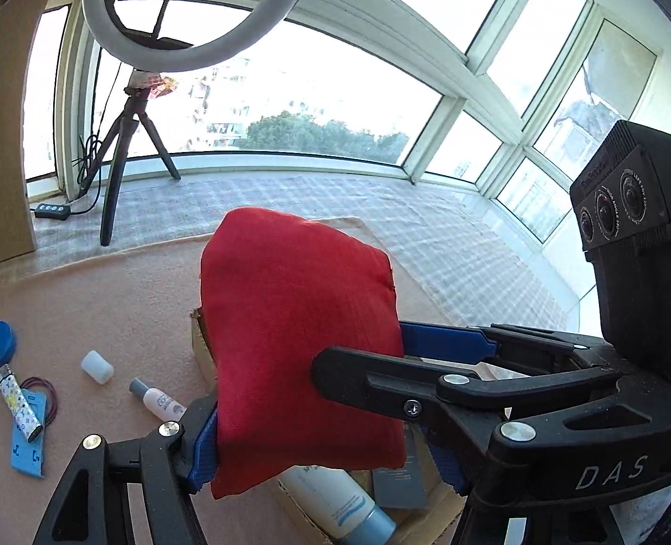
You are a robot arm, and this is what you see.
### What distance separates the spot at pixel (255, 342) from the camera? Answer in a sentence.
The spot at pixel (255, 342) is at a depth of 3.3 inches.

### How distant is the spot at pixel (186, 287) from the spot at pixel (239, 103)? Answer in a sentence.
A string stretched from the spot at pixel (239, 103) to the spot at pixel (186, 287) would measure 14.5 inches.

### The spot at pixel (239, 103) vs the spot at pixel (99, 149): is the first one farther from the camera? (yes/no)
Yes.

